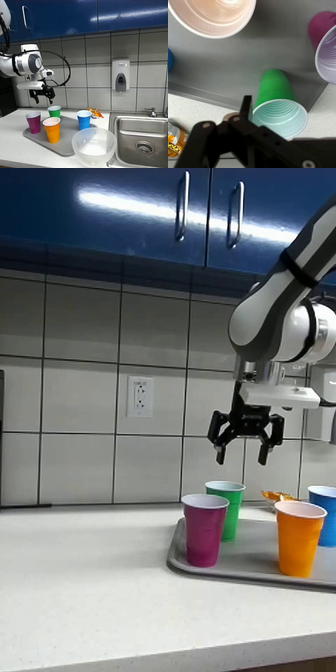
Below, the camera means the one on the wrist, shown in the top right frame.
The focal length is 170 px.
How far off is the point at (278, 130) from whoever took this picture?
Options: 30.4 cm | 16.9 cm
30.4 cm
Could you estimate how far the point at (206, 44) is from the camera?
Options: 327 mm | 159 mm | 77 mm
327 mm
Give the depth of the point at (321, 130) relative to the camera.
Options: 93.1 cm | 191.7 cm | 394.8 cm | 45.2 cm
45.2 cm
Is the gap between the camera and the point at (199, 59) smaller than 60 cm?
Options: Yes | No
Yes
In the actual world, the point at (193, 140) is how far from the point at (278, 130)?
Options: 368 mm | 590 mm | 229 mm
229 mm
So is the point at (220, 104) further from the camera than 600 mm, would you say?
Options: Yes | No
No
